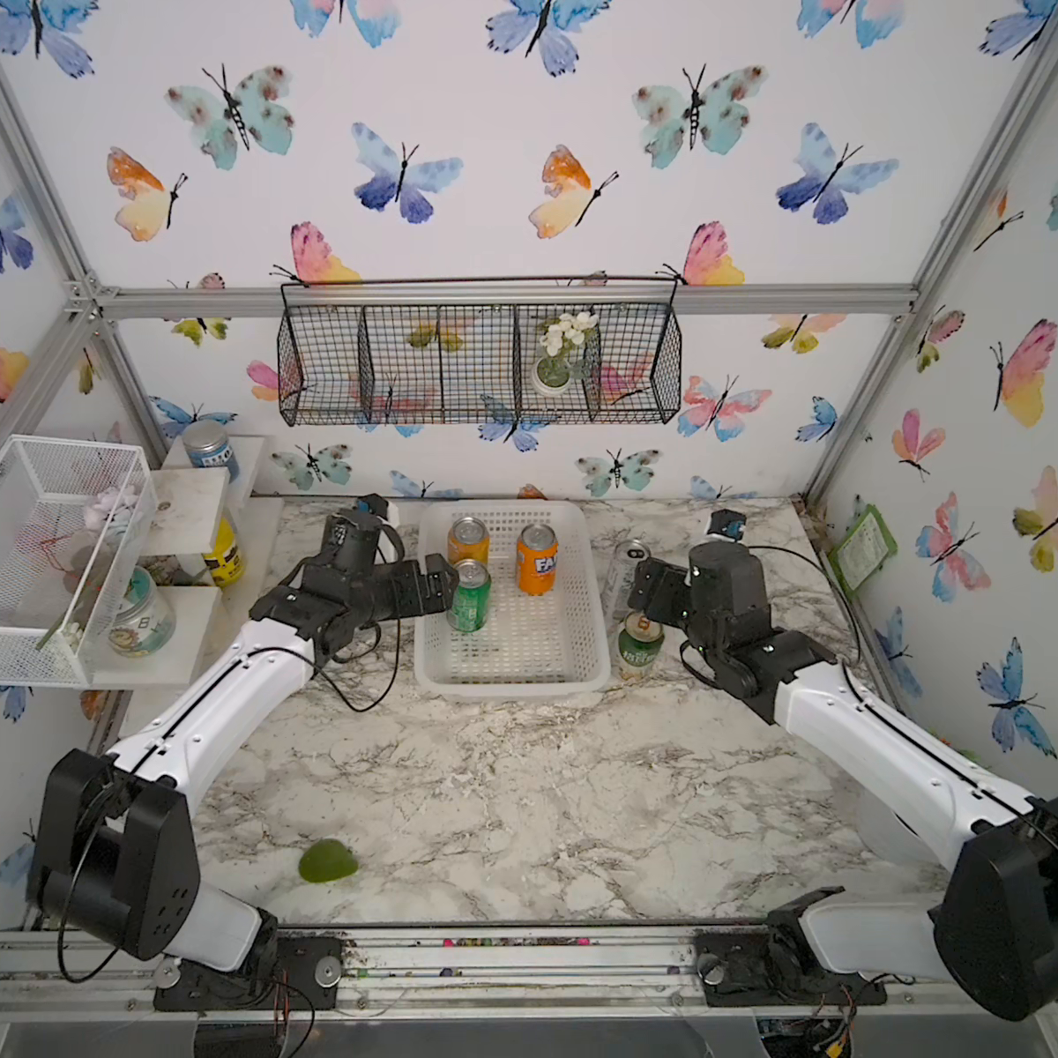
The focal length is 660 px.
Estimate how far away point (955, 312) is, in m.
0.912
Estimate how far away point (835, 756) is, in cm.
54.1
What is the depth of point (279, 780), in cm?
90.1
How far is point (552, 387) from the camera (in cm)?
96.8
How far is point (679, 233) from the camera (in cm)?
91.6
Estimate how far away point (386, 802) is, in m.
0.881
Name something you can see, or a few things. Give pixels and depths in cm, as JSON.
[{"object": "orange Fanta can", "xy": [537, 544], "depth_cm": 101.6}, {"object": "green framed card", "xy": [869, 542], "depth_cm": 110.3}, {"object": "white flower vase", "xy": [566, 341], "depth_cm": 90.9}, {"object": "green lime fruit", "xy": [333, 856], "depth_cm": 82.1}, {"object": "white stepped shelf unit", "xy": [240, 498], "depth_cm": 102.1}]
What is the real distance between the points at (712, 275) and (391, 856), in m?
0.910
